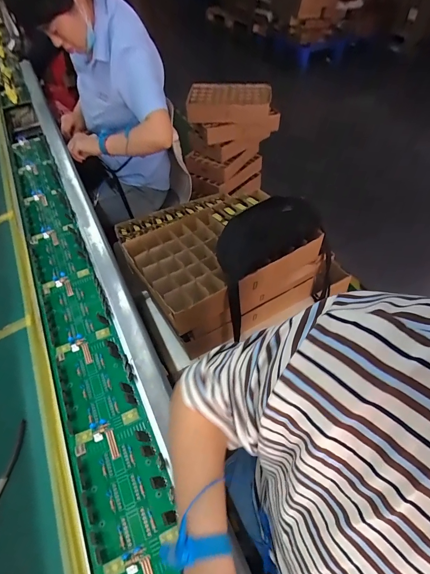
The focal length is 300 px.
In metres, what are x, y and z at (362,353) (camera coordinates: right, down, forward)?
(0.100, 0.048, 0.193)

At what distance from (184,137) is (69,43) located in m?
0.771

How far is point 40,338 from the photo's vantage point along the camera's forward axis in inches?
21.18

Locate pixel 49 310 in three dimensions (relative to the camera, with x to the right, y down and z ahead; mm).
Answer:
(-318, 59, 589)

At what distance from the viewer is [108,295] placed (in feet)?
1.962

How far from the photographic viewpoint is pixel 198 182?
5.498 feet

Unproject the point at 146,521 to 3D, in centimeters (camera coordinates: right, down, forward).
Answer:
(-8.9, 30.7, 32.9)

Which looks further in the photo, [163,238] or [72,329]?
[163,238]

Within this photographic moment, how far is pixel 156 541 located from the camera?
0.313 meters

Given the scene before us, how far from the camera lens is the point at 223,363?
0.326m

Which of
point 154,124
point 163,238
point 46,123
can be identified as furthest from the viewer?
point 46,123

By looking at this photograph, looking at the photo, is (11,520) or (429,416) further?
(11,520)

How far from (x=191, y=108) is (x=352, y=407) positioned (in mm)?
1601

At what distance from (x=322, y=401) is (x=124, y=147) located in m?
0.999

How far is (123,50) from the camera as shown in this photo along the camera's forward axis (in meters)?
0.969

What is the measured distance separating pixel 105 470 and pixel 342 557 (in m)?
0.325

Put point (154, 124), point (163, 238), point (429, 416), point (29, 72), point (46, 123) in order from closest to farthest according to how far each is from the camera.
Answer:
point (429, 416)
point (163, 238)
point (154, 124)
point (46, 123)
point (29, 72)

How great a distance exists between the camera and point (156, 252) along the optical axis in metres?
0.683

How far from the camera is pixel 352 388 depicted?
18.7 cm

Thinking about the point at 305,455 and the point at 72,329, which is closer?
the point at 305,455

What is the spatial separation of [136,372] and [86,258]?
318mm

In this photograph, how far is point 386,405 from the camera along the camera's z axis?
0.574 ft

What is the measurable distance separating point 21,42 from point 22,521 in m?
1.051
